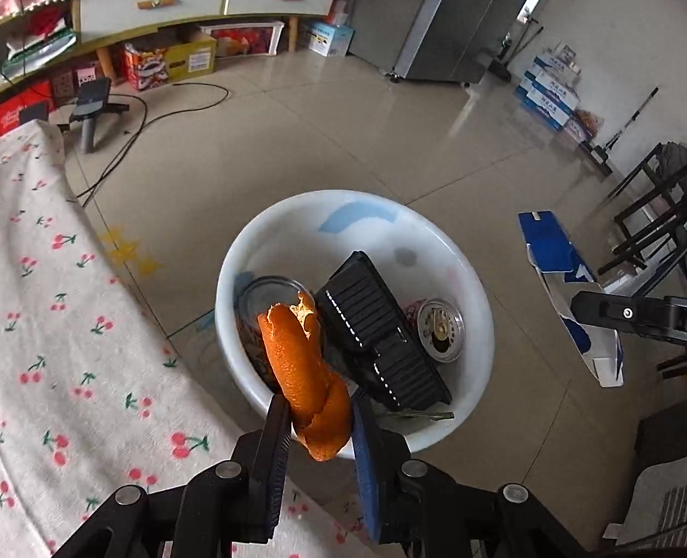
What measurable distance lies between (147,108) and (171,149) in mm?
235

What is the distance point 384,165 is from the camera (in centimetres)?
84.6

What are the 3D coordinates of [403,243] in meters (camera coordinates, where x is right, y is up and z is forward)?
(0.053, 0.032, 0.288)

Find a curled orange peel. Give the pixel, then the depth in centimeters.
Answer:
(305, 373), 10.4 centimeters

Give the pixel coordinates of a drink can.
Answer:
[440,331]

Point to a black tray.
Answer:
[379,346]

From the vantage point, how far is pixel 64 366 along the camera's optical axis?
4.73 inches

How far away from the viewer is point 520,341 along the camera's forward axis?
0.694 m

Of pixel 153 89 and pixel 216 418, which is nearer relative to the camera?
pixel 216 418

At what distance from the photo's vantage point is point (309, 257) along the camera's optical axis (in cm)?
26.6

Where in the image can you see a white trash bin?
(463,286)

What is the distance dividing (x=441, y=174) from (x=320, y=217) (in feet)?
2.600

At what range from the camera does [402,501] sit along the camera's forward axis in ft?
0.216

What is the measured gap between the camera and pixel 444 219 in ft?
2.666

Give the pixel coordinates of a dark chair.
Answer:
[660, 220]

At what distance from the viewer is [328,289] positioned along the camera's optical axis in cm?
21.1

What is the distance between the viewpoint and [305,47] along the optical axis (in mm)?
1230

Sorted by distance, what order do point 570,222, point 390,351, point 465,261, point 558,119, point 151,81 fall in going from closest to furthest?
point 390,351 → point 465,261 → point 151,81 → point 570,222 → point 558,119

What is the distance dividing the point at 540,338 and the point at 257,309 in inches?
30.28

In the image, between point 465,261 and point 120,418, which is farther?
point 465,261

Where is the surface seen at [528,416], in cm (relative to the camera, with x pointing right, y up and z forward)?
(40.2, -27.7, 59.1)

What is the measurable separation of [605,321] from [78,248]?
30.0 cm
